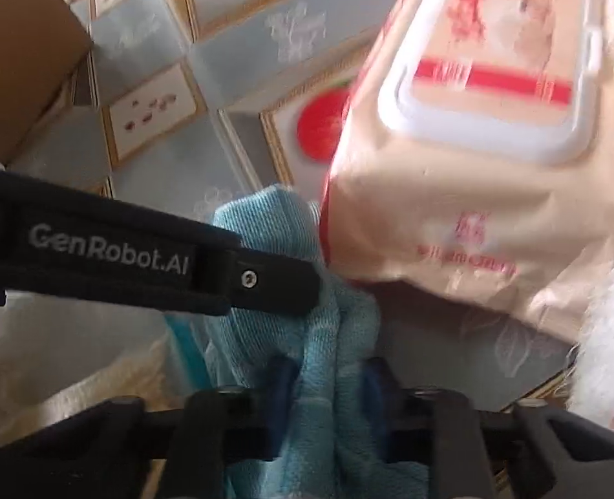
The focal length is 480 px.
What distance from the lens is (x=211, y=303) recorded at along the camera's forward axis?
0.12 meters

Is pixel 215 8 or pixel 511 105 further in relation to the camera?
pixel 215 8

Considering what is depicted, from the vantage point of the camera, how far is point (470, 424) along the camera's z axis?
0.08 meters

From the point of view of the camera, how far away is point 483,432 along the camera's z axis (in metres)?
0.08

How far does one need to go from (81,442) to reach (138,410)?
0.01m

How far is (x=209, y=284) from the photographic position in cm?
12.6

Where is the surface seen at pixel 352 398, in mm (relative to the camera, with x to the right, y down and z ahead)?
(12, 40, 124)

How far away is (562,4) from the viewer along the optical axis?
6.66 inches

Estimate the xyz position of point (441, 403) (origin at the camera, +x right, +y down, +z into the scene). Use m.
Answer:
(0.026, 0.030, 0.089)

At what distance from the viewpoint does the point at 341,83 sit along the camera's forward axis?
9.84 inches

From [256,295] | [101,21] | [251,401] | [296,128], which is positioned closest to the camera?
[251,401]

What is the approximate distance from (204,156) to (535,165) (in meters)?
0.17

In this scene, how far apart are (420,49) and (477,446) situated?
0.13m

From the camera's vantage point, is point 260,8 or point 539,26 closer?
point 539,26

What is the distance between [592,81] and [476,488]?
0.16 m

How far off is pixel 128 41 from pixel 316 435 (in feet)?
1.03

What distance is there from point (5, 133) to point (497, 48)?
1.094 ft

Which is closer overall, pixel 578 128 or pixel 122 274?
pixel 122 274

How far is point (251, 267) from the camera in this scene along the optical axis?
5.17 inches

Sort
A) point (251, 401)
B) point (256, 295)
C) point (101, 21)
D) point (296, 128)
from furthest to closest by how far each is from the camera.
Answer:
point (101, 21), point (296, 128), point (256, 295), point (251, 401)

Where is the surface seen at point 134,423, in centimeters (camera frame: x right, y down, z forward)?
(-3.2, 3.1, 8.0)

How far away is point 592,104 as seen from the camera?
15.1cm

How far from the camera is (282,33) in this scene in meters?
0.28
